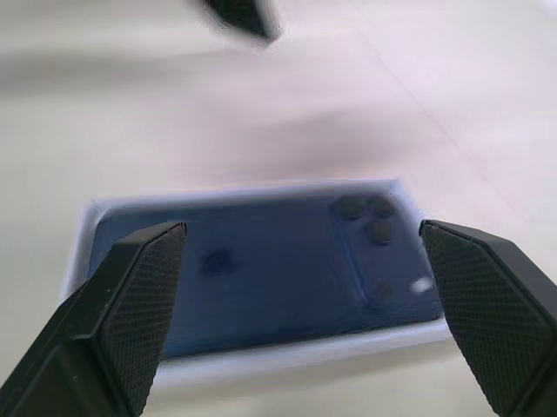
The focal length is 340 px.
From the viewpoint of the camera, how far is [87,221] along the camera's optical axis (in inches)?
7.55

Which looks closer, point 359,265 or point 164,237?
point 164,237

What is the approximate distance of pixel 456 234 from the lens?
8.5 cm

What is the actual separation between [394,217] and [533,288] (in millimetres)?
148

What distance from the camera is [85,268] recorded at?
170mm

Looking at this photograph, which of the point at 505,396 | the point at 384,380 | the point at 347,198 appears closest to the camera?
the point at 505,396

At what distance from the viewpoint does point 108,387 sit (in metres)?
0.061

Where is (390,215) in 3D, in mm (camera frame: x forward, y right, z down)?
(210, 71, 4)

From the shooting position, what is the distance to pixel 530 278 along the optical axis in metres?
0.065

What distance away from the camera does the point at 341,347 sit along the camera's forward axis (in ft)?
0.492

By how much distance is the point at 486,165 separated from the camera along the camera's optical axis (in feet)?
0.825

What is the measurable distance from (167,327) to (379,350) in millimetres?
103

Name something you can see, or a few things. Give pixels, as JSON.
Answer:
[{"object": "phone", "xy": [260, 270]}, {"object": "white box", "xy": [260, 360]}]

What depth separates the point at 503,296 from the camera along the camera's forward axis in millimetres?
66

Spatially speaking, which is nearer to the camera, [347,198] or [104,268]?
[104,268]

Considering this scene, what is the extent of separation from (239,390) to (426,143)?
223 mm

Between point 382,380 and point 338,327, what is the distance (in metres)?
0.028

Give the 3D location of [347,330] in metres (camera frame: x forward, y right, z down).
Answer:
(0.156, 0.034, 0.056)
